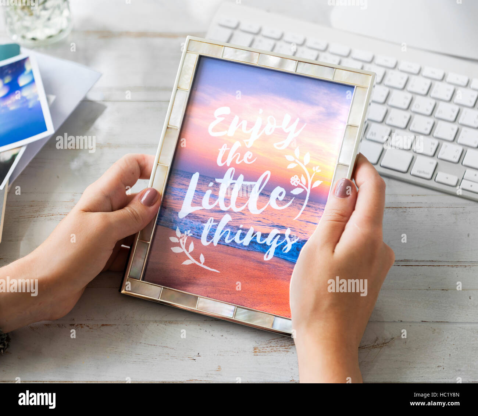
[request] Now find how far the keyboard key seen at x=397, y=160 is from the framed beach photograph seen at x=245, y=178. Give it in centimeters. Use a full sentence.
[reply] The real-world distance between the framed beach photograph seen at x=245, y=178 and the keyboard key seen at x=397, y=160 is approximately 13.8 centimeters.
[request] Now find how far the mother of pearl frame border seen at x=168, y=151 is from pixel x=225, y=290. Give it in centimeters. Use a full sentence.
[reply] The real-world distance between pixel x=225, y=290 and the mother of pearl frame border seen at x=168, y=151 is approximately 11.2 centimeters.
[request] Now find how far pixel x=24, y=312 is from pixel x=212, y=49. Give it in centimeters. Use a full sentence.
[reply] The real-world distance between pixel x=212, y=49 and pixel x=24, y=312 is approximately 24.0 centimeters.
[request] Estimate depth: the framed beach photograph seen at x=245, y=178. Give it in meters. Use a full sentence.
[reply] The framed beach photograph seen at x=245, y=178 sits 0.457 meters from the camera.
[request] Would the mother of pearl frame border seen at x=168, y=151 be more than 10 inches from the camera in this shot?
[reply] yes
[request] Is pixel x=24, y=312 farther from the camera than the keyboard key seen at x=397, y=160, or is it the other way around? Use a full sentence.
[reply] Out of pixel x=24, y=312 and the keyboard key seen at x=397, y=160, the one further from the camera is the keyboard key seen at x=397, y=160.
